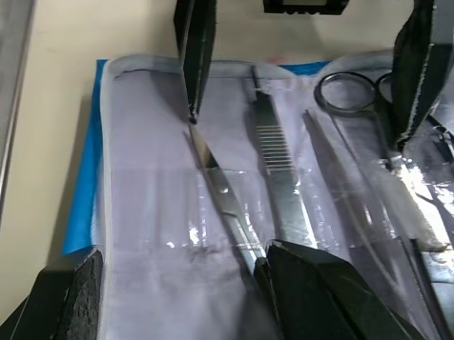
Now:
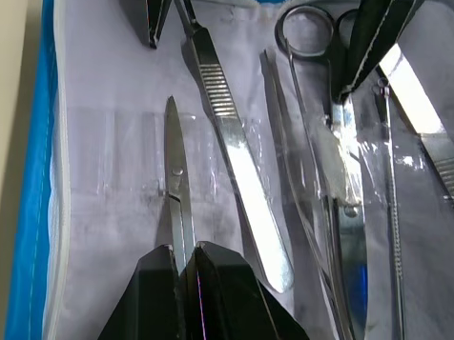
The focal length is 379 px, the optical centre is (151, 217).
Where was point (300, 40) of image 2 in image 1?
[341, 100]
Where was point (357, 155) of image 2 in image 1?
[429, 198]
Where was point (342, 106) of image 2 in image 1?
[401, 152]
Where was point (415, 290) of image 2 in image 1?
out of view
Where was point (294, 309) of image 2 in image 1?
out of view
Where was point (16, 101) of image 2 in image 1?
[63, 167]
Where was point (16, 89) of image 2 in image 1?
[64, 157]
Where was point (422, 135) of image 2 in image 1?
out of view
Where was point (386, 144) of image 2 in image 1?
out of view
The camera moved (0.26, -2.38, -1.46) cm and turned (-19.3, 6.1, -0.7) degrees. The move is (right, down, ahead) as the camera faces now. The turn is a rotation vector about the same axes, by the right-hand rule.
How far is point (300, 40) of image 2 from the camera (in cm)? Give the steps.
Match in image 1: (341, 100)
Lens distortion: small
With the camera's turn undone = (341, 100) rotated by (19.3, -6.1, 0.7) degrees = (324, -49)
Shift in y = -49 - 40 = -89 px
Pixels from centre = -49 - 217 = -266 px
Depth = (focal length · move down - pixels from centre · move ahead) / shift = (379 · (-2.38) - (-266) · (-1.46)) / (-89) = (-902.02 - 388.36) / (-89) = -1290.38 / (-89) = 14.5 cm
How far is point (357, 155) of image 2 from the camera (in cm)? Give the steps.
Match in image 1: (429, 198)
Lens distortion: too large to triangulate
Depth by eye ≈ 13.4 cm
